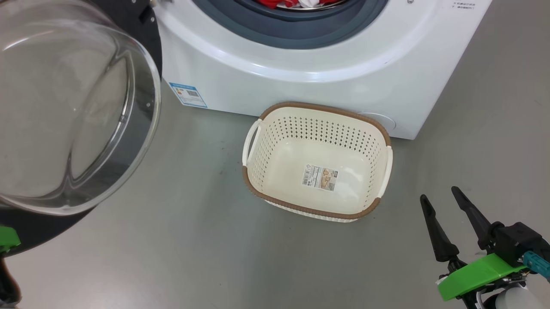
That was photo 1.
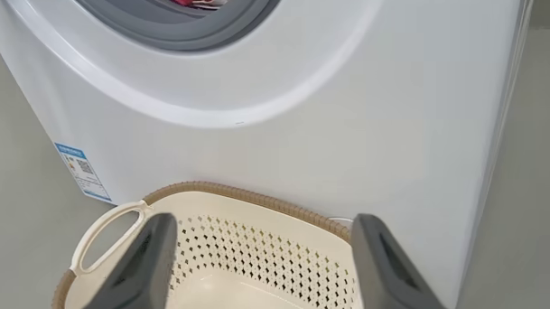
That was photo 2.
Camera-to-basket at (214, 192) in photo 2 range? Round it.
Its depth is about 0.51 meters.
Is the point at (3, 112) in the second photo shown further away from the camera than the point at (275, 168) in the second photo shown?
yes
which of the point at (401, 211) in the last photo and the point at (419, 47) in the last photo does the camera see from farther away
I'd go with the point at (401, 211) in the last photo.
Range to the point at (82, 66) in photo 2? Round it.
Roughly 0.51 meters.
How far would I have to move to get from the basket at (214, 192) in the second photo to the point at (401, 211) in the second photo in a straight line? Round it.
Roughly 0.21 meters.
